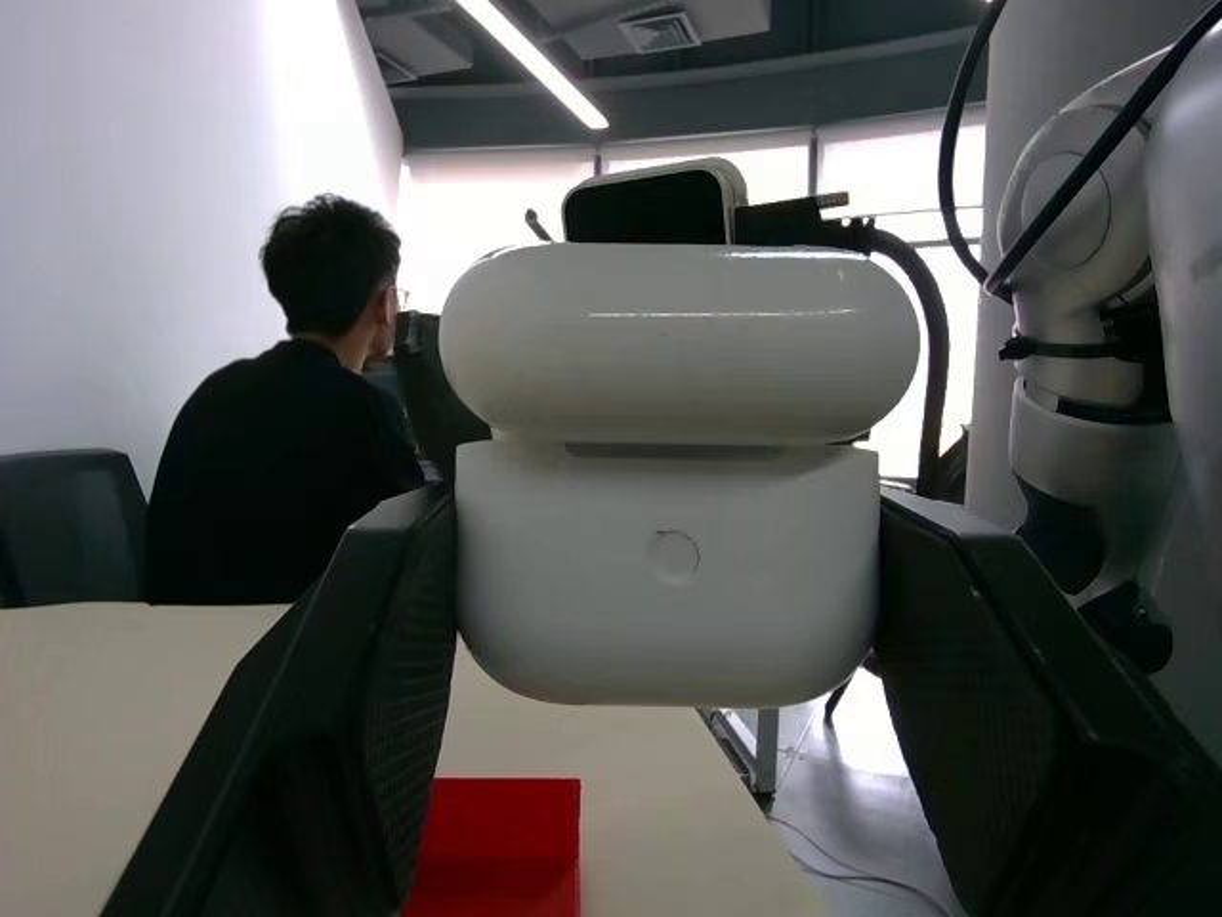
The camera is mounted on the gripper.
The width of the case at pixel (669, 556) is 0.05 metres.
